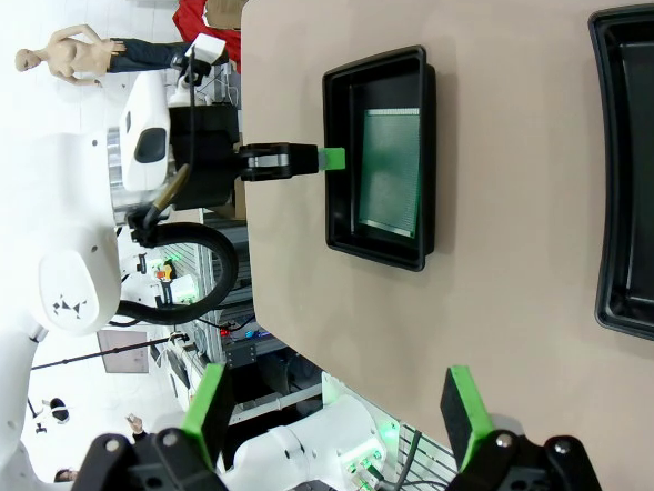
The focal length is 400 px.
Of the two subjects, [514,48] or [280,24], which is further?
[280,24]

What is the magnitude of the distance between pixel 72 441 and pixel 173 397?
92.2 centimetres

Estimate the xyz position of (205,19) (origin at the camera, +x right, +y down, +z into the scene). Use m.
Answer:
(-0.839, -1.575, 2.360)

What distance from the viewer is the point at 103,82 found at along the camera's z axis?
2.675 metres

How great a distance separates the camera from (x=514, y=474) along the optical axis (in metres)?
0.082

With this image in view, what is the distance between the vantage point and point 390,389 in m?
0.424

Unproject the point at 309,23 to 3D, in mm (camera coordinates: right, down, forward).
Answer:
(-24, -290, 464)

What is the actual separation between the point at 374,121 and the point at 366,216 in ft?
0.328

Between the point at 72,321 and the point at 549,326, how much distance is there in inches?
14.03

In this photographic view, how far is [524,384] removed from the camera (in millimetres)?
278

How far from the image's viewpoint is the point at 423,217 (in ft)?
1.030

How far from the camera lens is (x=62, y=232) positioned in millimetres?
242

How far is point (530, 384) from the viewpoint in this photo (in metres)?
0.274

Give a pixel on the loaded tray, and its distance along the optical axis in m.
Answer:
(390, 172), 0.381 m

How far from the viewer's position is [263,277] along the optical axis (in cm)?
66.7

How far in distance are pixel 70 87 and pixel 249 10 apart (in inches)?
111.17

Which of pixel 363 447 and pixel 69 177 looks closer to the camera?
pixel 69 177

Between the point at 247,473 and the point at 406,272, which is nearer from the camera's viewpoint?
the point at 406,272
